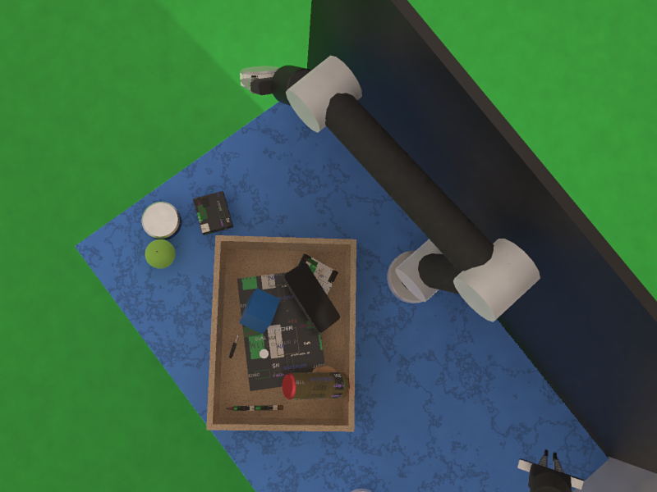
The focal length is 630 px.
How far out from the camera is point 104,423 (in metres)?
2.013

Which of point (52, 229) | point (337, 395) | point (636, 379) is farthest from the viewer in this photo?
point (52, 229)

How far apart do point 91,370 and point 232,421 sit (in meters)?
0.918

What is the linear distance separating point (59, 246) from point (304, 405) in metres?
1.141

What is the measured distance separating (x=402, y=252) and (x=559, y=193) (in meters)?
0.605

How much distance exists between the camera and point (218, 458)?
2.019 metres

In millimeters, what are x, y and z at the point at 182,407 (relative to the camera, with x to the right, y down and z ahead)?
(-472, 523, 2036)

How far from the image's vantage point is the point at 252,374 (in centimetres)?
138.2

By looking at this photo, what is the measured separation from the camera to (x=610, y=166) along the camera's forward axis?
2254 mm

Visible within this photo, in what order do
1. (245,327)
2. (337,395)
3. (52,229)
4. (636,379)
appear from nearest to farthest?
(636,379) → (337,395) → (245,327) → (52,229)

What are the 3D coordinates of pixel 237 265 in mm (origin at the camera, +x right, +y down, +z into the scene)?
(-208, 44, 1441)

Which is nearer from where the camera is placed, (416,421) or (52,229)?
(416,421)

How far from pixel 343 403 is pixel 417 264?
1.234ft

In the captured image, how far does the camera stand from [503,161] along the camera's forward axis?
950 millimetres

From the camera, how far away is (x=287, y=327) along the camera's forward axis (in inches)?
55.20

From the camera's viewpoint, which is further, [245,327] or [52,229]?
[52,229]

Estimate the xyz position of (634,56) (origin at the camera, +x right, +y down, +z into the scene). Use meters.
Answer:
(1.132, -0.700, 2.325)

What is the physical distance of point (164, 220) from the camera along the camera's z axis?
1.414 metres

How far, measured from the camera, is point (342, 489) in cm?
138.4

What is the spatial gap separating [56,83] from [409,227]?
1.423m

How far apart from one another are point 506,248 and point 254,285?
24.56 inches

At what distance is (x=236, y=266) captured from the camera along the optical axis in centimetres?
144.1
